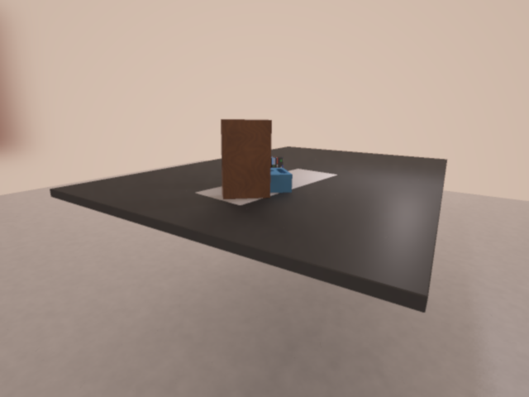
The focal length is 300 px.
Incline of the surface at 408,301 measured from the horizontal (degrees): 90
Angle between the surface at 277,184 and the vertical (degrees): 0
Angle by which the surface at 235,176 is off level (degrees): 90
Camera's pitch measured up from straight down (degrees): 74
